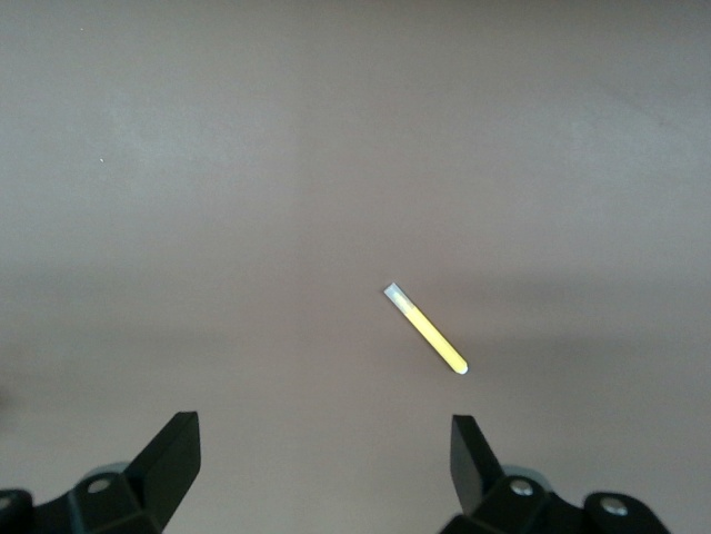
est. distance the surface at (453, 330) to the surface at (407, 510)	9.3 inches
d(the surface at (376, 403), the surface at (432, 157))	11.3 inches
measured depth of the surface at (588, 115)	17.7 inches
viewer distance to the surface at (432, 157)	18.1 inches
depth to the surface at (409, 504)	20.8 inches
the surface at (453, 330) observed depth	19.3 inches
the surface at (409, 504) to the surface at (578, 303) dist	12.5 inches
